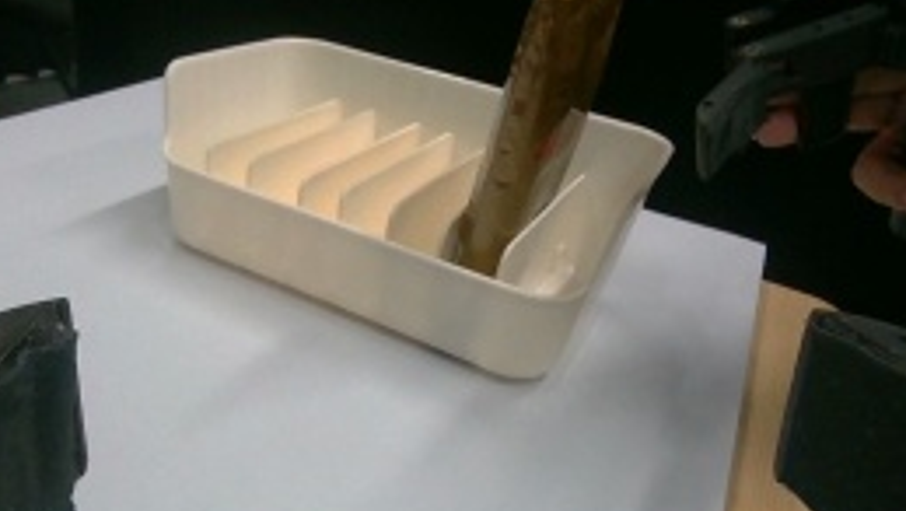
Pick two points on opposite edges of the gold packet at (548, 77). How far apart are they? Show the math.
Real size: about 3.5 cm
Edge pixels: (513, 64), (594, 96)
Size in the image = sqrt((594 - 513)^2 + (96 - 64)^2) = 87 px
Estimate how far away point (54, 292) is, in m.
0.351
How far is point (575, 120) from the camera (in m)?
0.304
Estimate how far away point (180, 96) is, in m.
0.386
